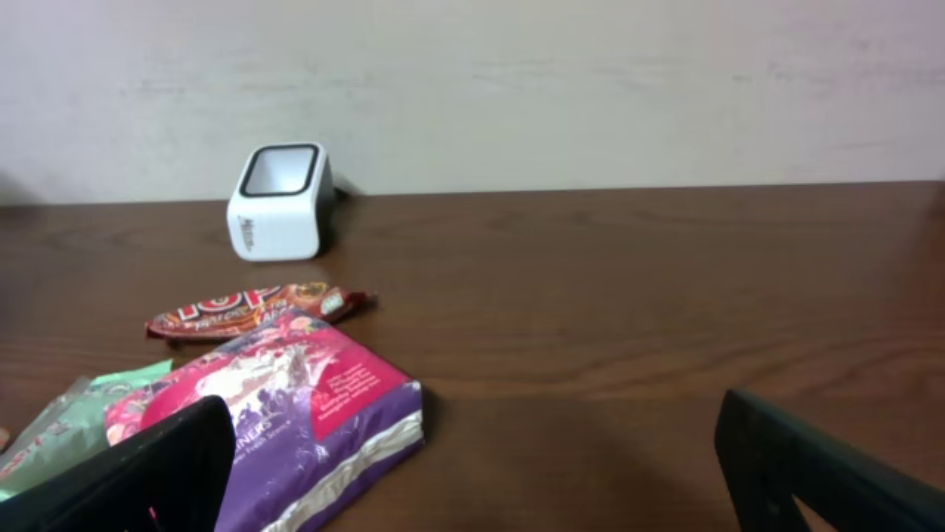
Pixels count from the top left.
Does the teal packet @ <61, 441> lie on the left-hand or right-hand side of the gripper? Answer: Left
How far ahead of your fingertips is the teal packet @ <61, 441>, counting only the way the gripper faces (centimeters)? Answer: About 12 cm
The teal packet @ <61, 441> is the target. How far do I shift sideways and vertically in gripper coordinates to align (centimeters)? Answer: Left: 22 cm, then down: 12 cm
